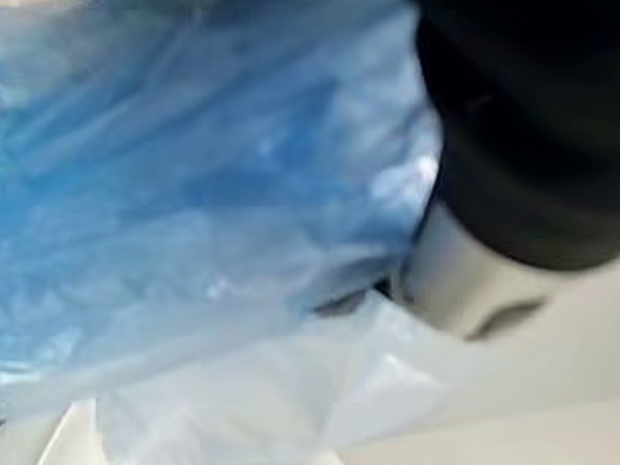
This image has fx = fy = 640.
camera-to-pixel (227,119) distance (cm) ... 11.3
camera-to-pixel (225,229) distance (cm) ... 11.1
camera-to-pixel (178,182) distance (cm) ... 11.2
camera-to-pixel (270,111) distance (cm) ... 11.0
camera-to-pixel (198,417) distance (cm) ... 15.9
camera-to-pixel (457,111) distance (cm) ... 6.9
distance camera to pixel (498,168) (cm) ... 6.8
